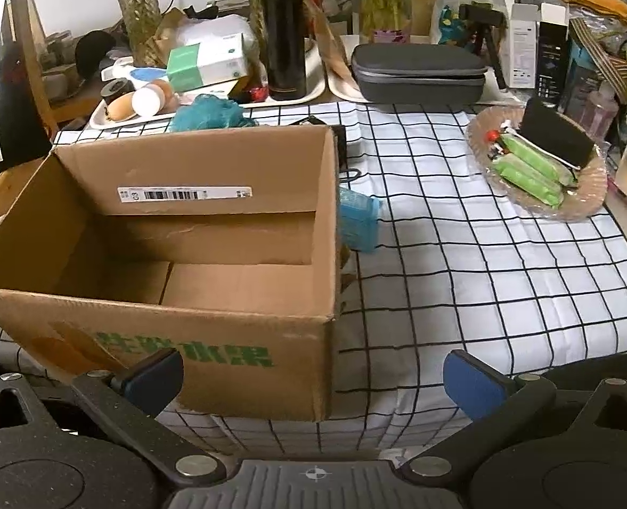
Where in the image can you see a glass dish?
(587,195)

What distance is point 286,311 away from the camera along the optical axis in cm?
37.9

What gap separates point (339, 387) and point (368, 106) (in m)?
0.460

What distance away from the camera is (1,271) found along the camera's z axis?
0.243 m

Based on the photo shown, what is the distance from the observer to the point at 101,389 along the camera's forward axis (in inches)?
3.10

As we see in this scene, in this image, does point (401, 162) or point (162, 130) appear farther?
point (162, 130)

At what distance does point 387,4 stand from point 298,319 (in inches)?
27.54

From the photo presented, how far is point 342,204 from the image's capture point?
17.44 inches

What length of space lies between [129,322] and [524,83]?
728mm

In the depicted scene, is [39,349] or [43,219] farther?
[43,219]

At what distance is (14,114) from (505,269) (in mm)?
949

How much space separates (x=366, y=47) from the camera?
24.26 inches

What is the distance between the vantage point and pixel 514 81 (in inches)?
24.23

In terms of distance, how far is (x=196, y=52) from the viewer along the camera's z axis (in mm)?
603

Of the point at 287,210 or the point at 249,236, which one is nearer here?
the point at 287,210

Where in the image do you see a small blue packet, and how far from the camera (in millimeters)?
[359, 219], 438 millimeters

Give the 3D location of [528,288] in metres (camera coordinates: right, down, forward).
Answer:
(0.230, 0.036, 0.385)

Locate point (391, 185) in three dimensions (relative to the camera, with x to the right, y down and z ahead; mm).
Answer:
(97, -87, 491)

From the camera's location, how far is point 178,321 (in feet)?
0.638
